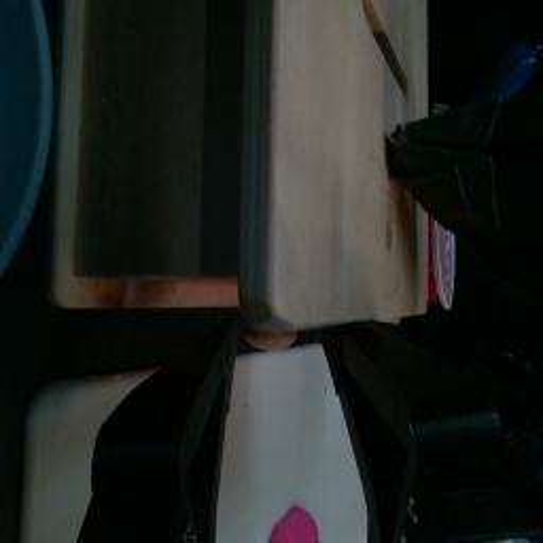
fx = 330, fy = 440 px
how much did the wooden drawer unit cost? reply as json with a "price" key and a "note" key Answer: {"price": null, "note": "can't tell the price from a photo"}
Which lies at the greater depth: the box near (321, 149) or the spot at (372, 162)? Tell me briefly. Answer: the spot at (372, 162)
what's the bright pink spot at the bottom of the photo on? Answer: a pale, whitish surface
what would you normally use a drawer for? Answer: storing things
